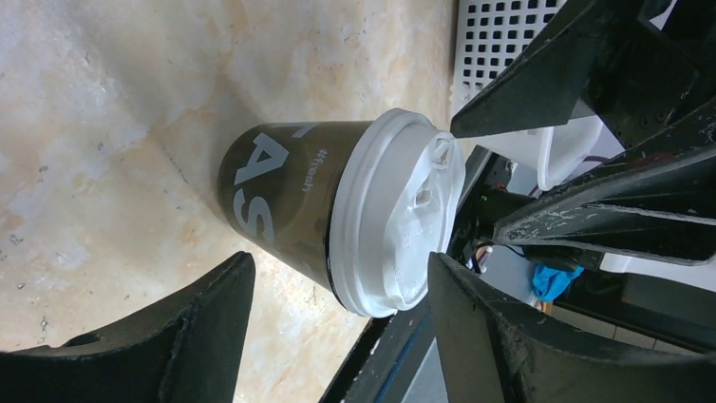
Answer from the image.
Where does the white perforated basket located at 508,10 sit, left or right, with respect to the gripper? -> Right
How far must I translate sideways so my jaws align with the white lid located at 399,191? No need to be exact. -> 2 cm to the right
The white perforated basket: how far in front of the fingers, along the direction the hand points? No need to be exact. -> 25 cm
What depth would a depth sensor at the camera report for the white lid located at 399,191? No need to be exact. -> 14 cm
